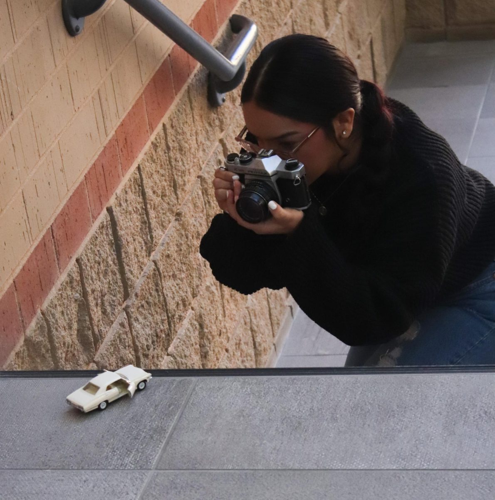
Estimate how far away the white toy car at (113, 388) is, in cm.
416.8
